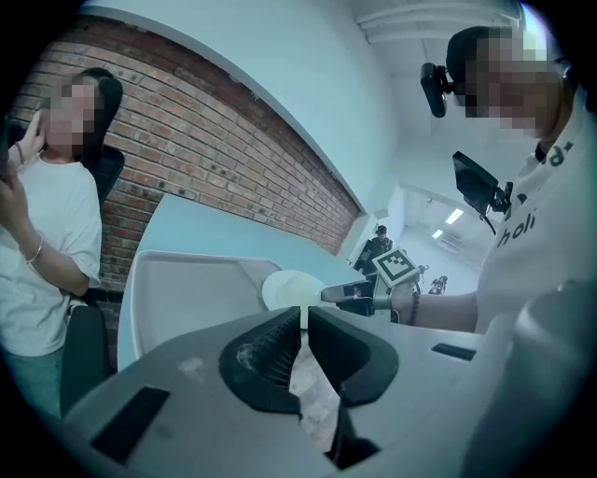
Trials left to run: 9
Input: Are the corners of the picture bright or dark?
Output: Dark.
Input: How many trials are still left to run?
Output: There are 9 trials left to run.
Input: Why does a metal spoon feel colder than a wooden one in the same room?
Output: Metal conducts heat away from your hand faster than wood does.
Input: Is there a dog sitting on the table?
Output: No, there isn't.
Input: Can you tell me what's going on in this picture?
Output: A fisheye view over a gripper shows a light table with a tray and a round pale dish, with one person on the left by a brick wall and another in a white shirt on the right.
Input: Give me the direct distance from the brick wall @ [215, 160] to point [170, 234]. Report lengths in centimetres. Leave out the unit.
Output: 54.6
